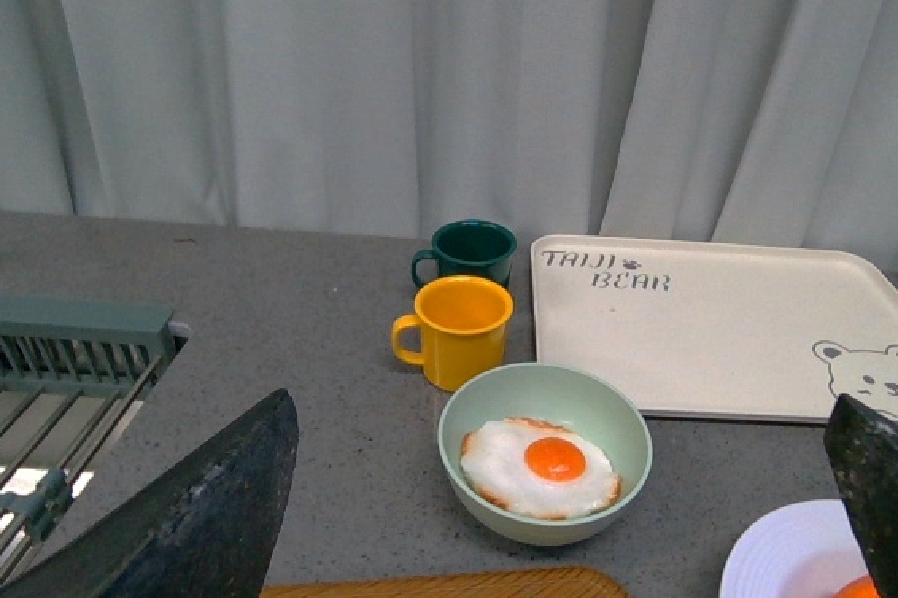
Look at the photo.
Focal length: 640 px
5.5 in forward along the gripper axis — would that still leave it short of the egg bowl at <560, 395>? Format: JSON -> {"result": true}
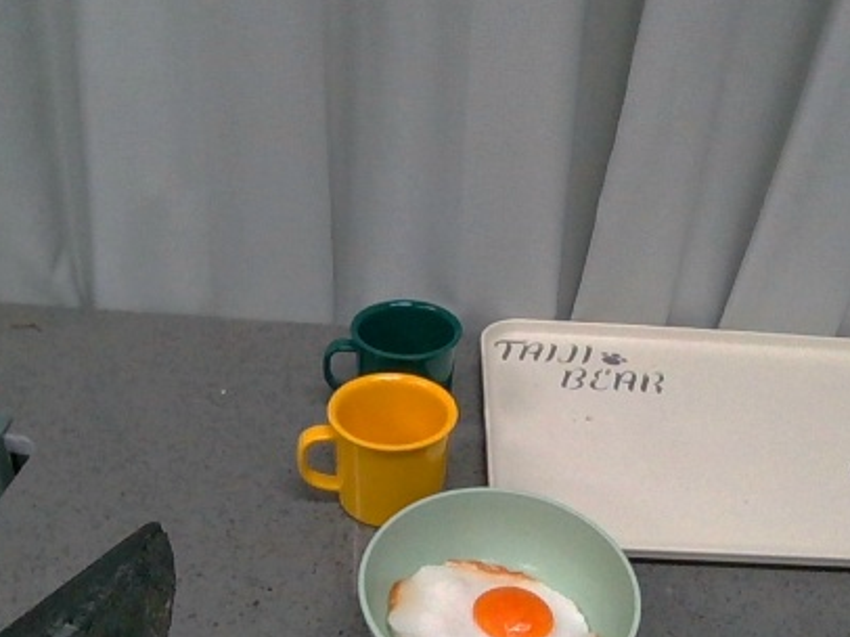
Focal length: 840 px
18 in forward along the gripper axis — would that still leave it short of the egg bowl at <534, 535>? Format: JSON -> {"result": false}
